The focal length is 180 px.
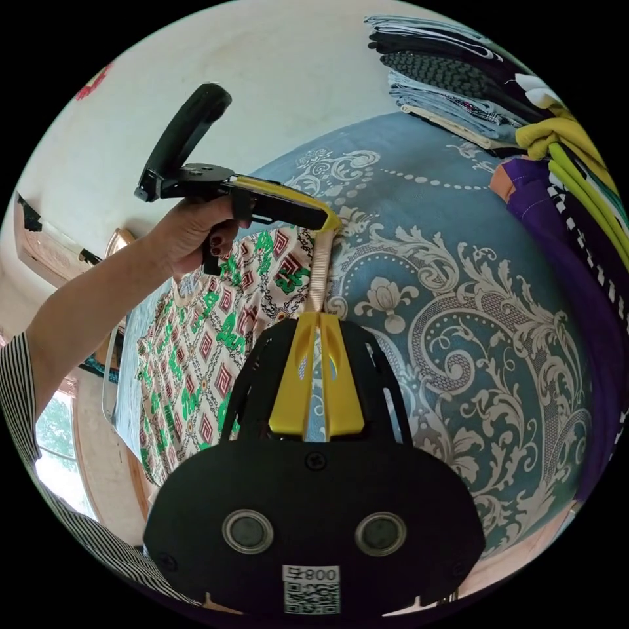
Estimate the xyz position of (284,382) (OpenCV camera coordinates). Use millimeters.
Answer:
(-13, 26, 74)

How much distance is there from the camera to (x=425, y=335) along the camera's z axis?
14.1cm

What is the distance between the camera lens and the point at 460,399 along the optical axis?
0.11 meters

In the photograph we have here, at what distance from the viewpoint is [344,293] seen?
192mm

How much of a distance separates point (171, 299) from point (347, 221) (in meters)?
0.52

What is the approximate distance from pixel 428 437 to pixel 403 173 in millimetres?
345

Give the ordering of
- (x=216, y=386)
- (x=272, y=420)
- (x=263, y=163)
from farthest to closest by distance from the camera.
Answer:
1. (x=263, y=163)
2. (x=216, y=386)
3. (x=272, y=420)

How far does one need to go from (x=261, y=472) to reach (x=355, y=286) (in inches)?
6.98

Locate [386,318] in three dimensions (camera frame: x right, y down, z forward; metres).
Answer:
(0.066, 0.000, 0.162)

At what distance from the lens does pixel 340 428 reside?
0.06 metres

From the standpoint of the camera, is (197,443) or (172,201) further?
(172,201)

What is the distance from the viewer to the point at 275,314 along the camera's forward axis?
216 mm

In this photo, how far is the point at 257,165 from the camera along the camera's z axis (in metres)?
0.51

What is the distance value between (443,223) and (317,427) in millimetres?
257

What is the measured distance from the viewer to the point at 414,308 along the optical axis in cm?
15.3

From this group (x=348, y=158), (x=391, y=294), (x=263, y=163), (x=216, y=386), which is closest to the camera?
(x=391, y=294)

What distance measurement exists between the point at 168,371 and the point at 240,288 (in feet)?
0.93

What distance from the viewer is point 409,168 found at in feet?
0.71

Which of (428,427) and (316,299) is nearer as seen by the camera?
(428,427)

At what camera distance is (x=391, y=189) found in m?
0.22

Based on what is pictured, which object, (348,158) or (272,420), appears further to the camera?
(348,158)

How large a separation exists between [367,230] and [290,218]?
10.0 centimetres

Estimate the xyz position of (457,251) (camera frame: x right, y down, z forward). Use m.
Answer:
(0.146, -0.070, 0.148)
